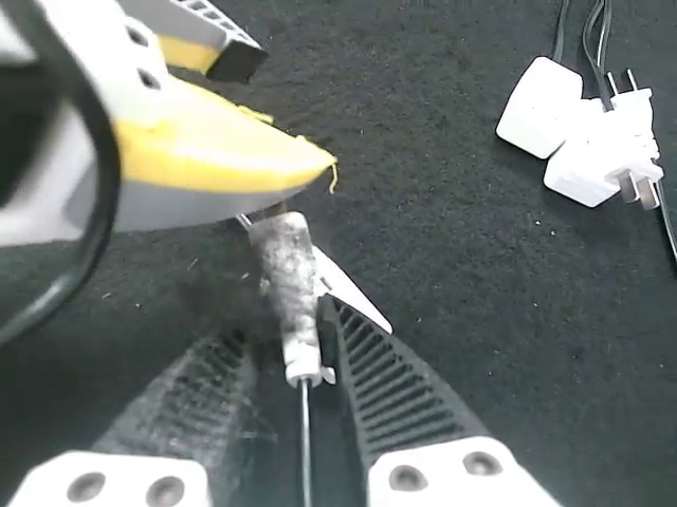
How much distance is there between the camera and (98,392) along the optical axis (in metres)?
0.18

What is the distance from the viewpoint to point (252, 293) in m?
0.20

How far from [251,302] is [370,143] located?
9.7 cm

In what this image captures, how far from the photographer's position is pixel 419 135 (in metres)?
0.24

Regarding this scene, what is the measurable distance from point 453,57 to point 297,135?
0.10 metres

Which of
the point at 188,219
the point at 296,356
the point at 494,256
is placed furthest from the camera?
the point at 494,256

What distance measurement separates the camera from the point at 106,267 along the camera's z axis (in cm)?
19.3

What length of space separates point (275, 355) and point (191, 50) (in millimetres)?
115

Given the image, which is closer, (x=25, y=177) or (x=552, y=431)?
(x=25, y=177)

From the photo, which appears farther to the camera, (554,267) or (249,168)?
(554,267)

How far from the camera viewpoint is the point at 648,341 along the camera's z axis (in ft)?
0.71

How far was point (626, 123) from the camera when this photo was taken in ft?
0.75

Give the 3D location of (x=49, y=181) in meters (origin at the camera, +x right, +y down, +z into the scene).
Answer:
(-0.041, -0.009, 0.069)

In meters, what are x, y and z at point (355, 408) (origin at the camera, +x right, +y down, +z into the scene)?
(0.005, 0.032, 0.096)

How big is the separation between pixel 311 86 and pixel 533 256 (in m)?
0.14

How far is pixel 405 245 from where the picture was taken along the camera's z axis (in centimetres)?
21.7

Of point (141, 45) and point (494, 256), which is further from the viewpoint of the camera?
point (494, 256)

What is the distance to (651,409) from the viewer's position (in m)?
0.21

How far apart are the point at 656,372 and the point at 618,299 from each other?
0.04 m

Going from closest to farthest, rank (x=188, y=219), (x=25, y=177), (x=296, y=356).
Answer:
(x=25, y=177) → (x=188, y=219) → (x=296, y=356)

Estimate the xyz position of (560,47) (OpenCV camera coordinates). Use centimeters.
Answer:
(13.0, -11.4, 27.5)

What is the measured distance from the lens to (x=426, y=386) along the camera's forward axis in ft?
0.33

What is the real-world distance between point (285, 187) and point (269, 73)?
6.01 inches
